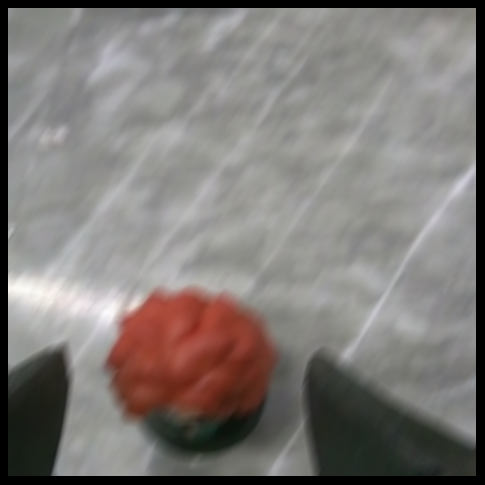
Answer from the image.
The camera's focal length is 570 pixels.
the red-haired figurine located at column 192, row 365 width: 42 mm
